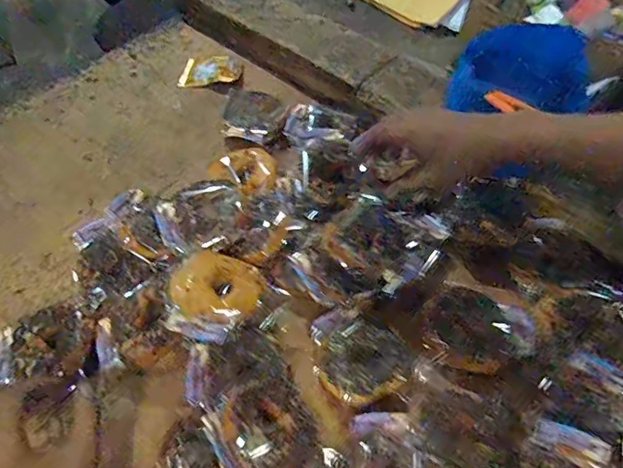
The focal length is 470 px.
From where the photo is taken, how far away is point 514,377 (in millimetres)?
467

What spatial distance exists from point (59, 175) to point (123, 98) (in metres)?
0.181

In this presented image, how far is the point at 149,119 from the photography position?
726 millimetres

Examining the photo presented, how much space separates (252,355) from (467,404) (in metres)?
0.212

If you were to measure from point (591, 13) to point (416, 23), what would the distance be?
0.926 feet

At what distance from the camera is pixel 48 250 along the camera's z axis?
581 millimetres

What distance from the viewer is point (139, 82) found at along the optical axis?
77.7cm

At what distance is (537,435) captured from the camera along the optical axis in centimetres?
42.3

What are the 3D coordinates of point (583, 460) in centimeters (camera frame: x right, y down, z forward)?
(22.7, 18.9, 39.5)

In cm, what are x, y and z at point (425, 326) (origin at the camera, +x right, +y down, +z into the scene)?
(12.1, 9.8, 50.3)

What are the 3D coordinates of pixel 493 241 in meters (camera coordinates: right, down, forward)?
(0.216, 0.009, 0.562)

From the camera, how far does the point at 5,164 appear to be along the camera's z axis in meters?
0.659

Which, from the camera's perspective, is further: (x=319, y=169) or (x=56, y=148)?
(x=56, y=148)

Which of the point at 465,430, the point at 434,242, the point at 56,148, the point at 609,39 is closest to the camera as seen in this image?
the point at 465,430

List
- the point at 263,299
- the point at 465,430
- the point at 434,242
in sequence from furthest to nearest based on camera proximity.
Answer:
the point at 434,242 → the point at 263,299 → the point at 465,430

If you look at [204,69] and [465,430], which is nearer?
[465,430]

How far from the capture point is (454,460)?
41.2cm

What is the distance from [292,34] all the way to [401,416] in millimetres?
591

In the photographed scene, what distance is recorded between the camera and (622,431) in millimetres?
412

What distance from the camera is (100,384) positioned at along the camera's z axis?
18.33 inches

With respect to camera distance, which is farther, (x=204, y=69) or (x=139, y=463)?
(x=204, y=69)

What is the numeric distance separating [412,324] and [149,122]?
493mm

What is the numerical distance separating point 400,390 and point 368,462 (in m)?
0.077
